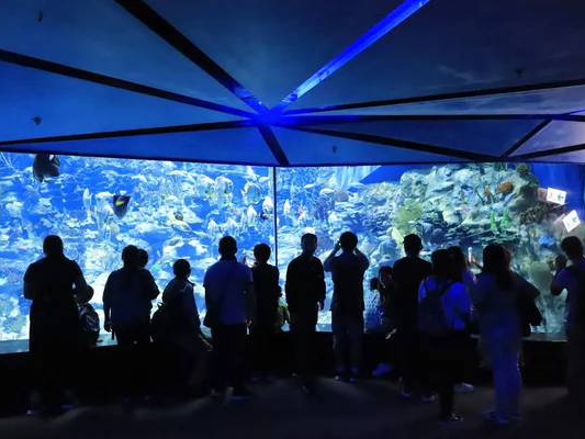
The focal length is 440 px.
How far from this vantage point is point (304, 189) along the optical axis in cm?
2053

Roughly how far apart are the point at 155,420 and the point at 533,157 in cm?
709

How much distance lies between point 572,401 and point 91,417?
4685 millimetres

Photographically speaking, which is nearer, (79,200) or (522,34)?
(522,34)

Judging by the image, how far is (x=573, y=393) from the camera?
15.0 ft

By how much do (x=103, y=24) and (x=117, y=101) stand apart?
1838mm

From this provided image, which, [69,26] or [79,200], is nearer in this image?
[69,26]

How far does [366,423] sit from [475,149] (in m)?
5.01

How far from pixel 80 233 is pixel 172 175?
529cm

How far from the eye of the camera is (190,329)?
4617 mm

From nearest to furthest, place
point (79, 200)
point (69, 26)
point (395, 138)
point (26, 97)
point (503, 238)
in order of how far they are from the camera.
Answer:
point (69, 26)
point (26, 97)
point (395, 138)
point (503, 238)
point (79, 200)

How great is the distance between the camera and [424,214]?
811 inches

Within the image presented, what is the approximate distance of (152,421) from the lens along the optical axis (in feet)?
12.7

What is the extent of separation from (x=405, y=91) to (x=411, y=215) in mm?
17077

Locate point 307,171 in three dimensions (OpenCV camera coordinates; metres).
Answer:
(0.75, -2.36, 21.80)

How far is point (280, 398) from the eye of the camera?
466 centimetres

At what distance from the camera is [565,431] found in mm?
3550

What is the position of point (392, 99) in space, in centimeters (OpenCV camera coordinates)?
(108, -130, 479)

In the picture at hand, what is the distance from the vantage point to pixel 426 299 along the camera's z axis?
3904 mm

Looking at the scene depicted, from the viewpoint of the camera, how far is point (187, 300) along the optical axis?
15.0ft

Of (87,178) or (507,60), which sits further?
(87,178)

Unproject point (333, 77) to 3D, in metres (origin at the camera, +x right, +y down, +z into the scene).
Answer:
(0.37, -1.31, 4.07)

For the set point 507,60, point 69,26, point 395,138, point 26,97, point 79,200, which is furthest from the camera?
point 79,200
